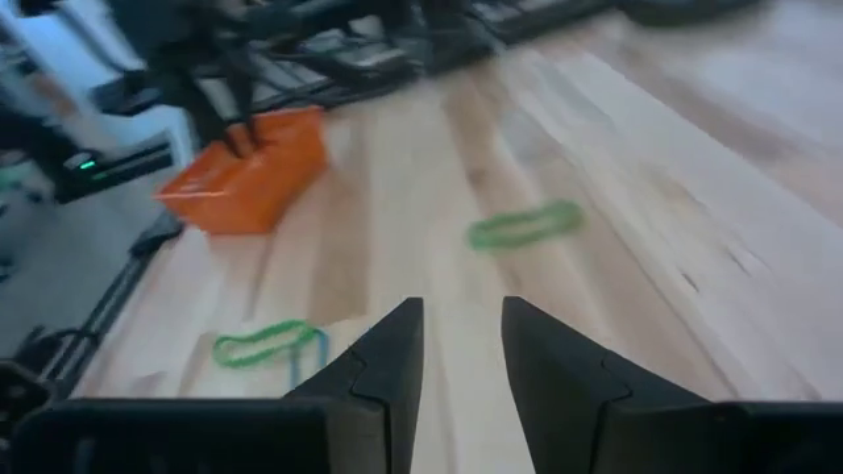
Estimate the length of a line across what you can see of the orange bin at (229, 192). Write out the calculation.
Real span ≈ 16.2 cm
Opposite edges: (199, 225), (321, 113)
Span in pixels = √((321 - 199)² + (225 - 113)²) = 166 px
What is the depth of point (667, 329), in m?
0.21
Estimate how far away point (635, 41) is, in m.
0.46
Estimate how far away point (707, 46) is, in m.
0.40
